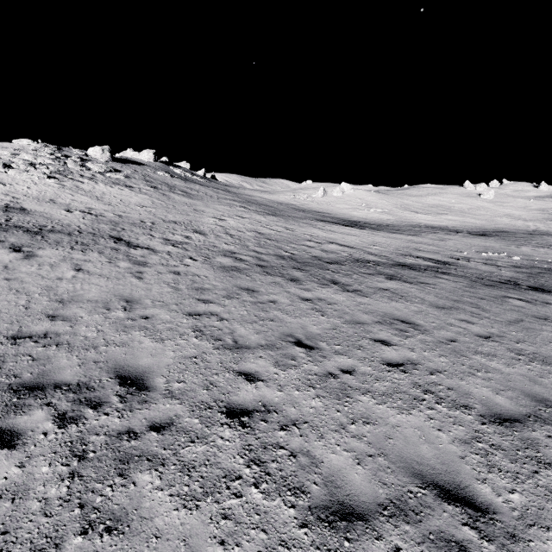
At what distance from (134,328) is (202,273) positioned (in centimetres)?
482

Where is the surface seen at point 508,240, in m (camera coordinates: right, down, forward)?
(28.58, -4.40, 33.94)

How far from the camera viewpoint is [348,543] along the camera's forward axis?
11.0ft

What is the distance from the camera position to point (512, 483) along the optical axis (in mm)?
4258

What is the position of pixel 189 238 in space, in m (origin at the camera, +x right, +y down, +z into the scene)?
(-5.57, -2.41, 17.73)

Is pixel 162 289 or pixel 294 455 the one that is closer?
pixel 294 455

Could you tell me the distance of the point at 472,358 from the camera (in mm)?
7531

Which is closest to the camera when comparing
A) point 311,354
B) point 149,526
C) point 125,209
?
point 149,526

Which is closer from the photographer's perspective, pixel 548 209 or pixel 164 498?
pixel 164 498

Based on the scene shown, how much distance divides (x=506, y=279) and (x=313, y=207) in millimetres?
42902

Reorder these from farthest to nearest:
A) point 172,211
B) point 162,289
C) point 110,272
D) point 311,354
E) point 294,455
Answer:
point 172,211, point 110,272, point 162,289, point 311,354, point 294,455

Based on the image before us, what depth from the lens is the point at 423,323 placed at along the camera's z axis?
929 cm

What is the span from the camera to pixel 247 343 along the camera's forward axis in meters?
7.25

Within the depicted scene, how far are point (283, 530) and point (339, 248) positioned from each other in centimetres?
1730

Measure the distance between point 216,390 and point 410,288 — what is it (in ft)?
34.2

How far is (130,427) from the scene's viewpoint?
15.1ft

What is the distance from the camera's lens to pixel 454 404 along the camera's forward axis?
227 inches

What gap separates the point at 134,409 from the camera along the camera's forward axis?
196 inches

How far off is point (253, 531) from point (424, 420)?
370 cm

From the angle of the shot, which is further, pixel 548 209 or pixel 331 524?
pixel 548 209

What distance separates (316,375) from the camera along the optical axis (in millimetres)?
6289

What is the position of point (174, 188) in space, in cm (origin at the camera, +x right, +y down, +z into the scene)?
(-1427, -1233, 3888)

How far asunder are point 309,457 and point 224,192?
1923 inches
